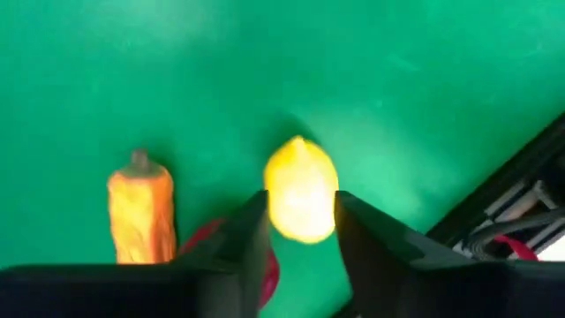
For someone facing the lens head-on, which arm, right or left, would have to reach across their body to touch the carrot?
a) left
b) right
a
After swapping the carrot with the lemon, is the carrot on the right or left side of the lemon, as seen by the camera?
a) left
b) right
b
